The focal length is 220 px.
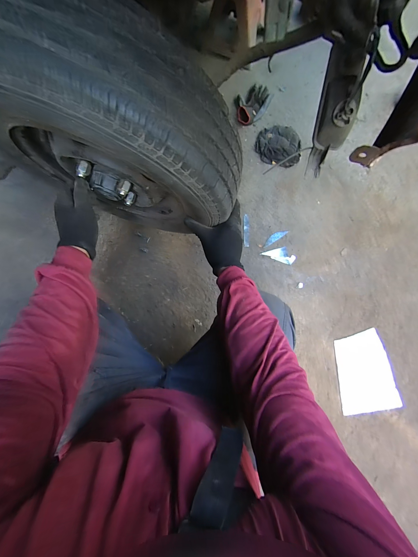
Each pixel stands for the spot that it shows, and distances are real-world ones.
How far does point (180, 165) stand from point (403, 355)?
982 mm

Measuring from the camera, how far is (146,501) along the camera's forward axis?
0.682 ft

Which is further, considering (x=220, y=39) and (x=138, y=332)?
(x=220, y=39)

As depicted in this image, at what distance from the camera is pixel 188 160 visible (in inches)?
11.59

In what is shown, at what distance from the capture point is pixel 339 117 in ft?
1.139

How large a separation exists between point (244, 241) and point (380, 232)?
50.7cm

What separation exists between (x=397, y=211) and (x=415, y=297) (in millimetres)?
326

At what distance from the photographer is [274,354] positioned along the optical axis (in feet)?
1.149

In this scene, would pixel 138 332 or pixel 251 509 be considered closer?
pixel 251 509

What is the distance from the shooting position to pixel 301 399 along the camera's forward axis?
30.1 cm

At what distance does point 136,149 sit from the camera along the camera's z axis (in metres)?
0.275

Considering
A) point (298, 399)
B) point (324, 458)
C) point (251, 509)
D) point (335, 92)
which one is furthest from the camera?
point (335, 92)

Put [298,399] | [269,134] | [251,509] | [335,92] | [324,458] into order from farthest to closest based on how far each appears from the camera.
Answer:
[269,134]
[335,92]
[298,399]
[324,458]
[251,509]

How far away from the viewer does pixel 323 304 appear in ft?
2.636

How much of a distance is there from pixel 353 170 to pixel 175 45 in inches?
32.80

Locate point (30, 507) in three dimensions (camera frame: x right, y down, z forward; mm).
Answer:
(-159, 204, 192)

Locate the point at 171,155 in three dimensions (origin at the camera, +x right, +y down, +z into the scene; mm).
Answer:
(-49, -161, 283)

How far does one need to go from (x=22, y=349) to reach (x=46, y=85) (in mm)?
330

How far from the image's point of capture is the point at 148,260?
2.892 ft

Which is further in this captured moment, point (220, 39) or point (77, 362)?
point (220, 39)

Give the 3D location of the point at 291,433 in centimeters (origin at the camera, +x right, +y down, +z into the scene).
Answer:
(10.0, 18.7, 26.0)

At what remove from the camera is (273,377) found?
1.084ft

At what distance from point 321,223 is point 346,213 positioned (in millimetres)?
98
